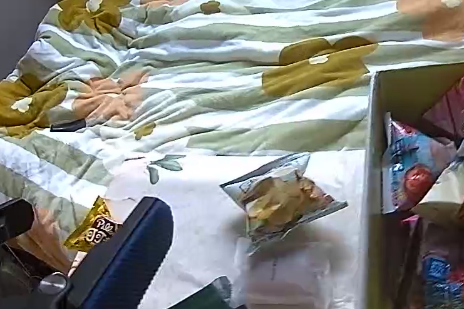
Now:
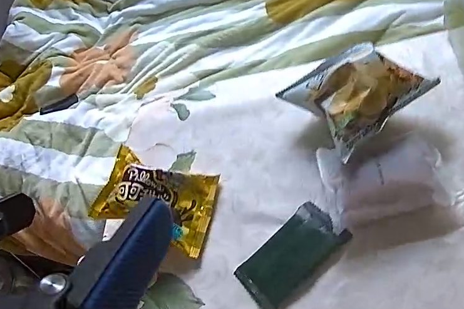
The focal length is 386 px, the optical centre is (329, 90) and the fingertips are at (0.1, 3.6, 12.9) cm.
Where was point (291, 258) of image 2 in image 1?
out of view
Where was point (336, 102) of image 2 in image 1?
[255, 207]
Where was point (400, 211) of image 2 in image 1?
[285, 303]
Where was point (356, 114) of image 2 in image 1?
[265, 222]
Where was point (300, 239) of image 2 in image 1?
[209, 303]
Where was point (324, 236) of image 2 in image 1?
[226, 306]
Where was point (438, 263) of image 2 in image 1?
out of view
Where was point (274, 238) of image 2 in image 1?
[193, 296]
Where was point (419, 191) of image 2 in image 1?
[301, 292]
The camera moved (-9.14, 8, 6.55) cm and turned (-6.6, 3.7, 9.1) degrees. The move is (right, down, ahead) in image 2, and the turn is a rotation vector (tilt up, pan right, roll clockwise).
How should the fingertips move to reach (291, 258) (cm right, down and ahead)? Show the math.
In image 1: out of view, so can't triangulate
Estimated depth ~ 28.8 cm
Right of the camera ~ -3.0 cm
Down from the camera ~ 13.5 cm
Offset = (right, down, depth) - fingertips = (-3.0, 13.5, 28.8) - (0.1, 3.6, 12.9) = (-3.1, 9.9, 15.9) cm
Is that point where the fingertips would close? no
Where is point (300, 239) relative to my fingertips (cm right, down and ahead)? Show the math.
In image 1: (209, 303)
Lens distortion: too large to triangulate
Estimated depth ~ 29.6 cm
Right of the camera ~ -2.3 cm
Down from the camera ~ 12.1 cm
Offset = (right, down, depth) - fingertips = (-2.3, 12.1, 29.6) - (0.1, 3.6, 12.9) = (-2.4, 8.5, 16.7) cm
Is that point where the fingertips would close? no
